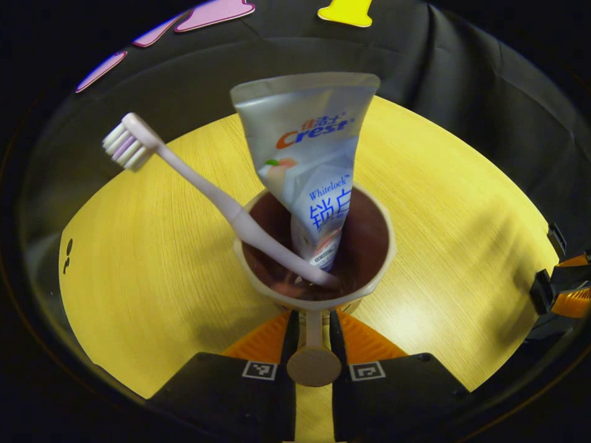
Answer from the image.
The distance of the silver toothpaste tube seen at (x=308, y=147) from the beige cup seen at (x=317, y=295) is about 5 inches.
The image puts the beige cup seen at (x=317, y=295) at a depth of 6 inches.
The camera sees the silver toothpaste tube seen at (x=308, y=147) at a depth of 3 inches.
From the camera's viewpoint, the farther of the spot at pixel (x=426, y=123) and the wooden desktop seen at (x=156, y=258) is the spot at pixel (x=426, y=123).
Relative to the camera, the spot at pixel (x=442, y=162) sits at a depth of 10 inches.
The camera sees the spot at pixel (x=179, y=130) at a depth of 14 inches.
